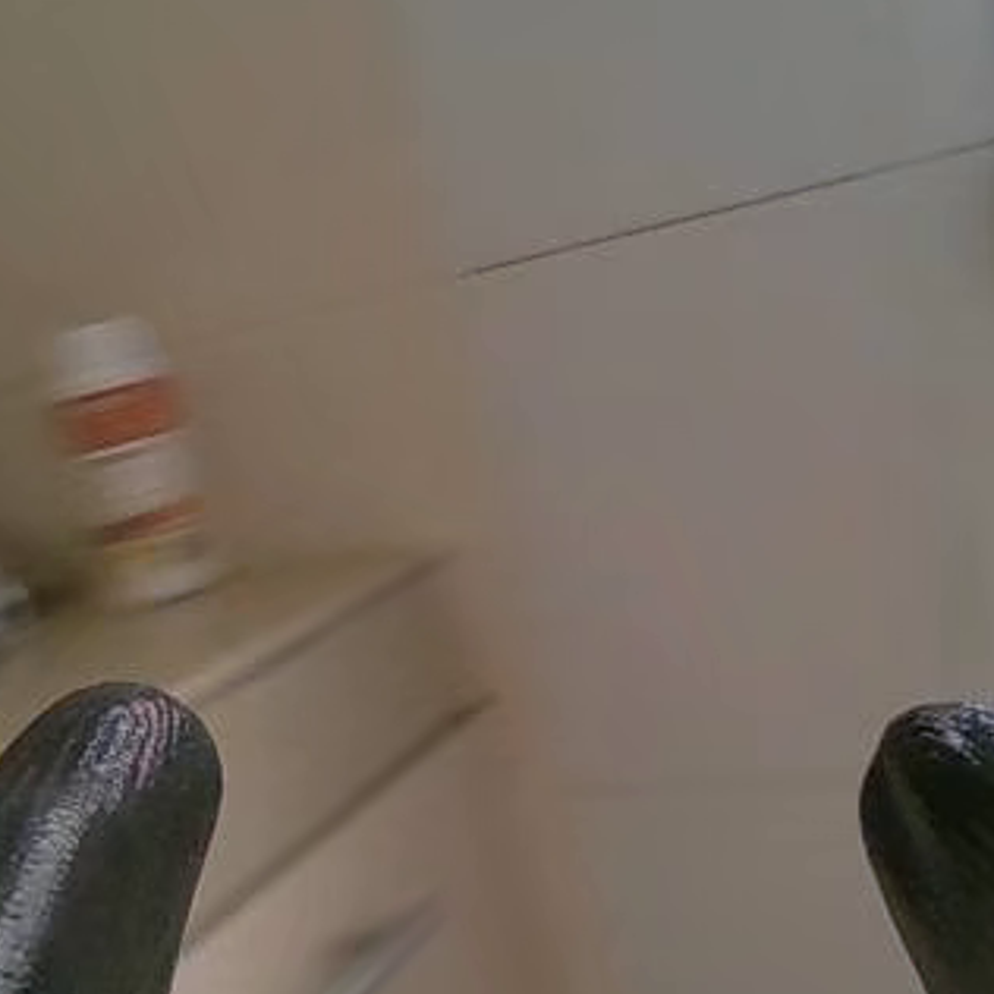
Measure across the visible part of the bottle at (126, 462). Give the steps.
True size ≈ 5.6 cm
Opposite edges: (80, 475), (189, 447)
Apparent size = √((189 − 80)² + (475 − 447)²) = 113 px
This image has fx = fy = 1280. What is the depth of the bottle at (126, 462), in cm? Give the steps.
Distance from the camera = focal length × true size ÷ apparent size = 1280 × 5.6 ÷ 113 = 63.4 cm
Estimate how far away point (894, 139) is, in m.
0.491
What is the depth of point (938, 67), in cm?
47.4
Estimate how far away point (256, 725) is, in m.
0.499
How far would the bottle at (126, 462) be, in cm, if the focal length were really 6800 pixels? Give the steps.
Distance from the camera = focal length × true size ÷ apparent size = 6800 × 5.6 ÷ 113 = 337.0 cm
